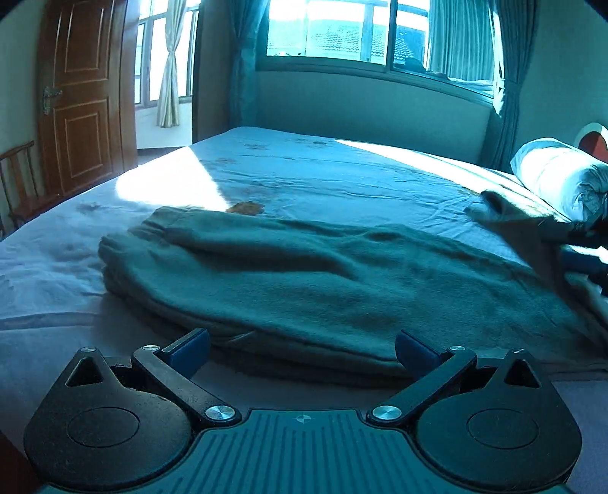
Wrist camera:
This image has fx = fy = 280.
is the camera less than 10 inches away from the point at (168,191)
No

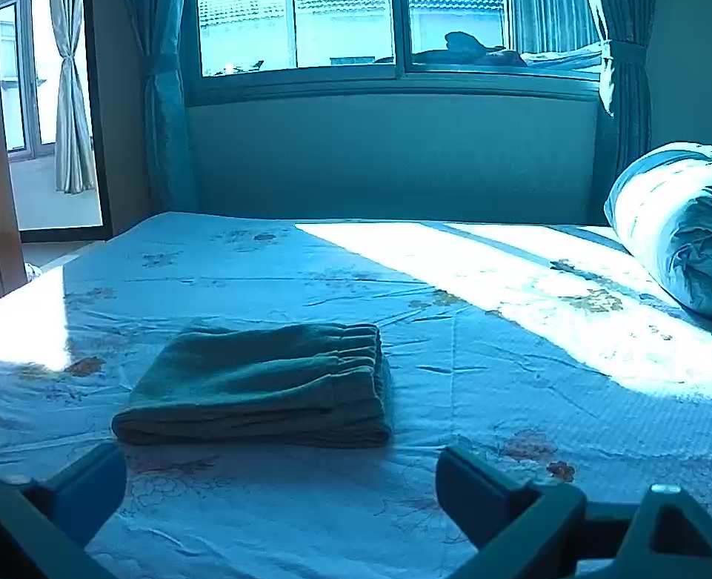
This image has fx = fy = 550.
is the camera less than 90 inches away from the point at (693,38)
Yes

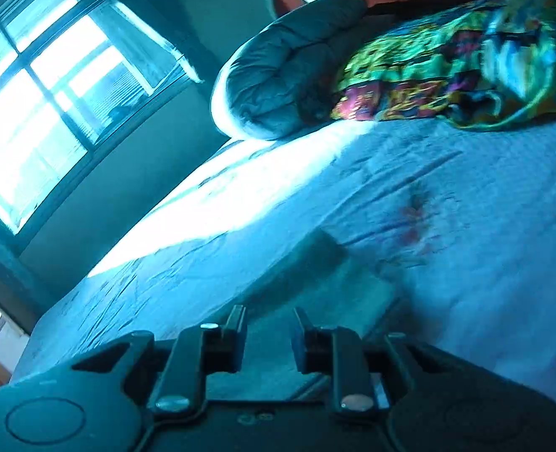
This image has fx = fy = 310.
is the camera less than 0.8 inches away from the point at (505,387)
No

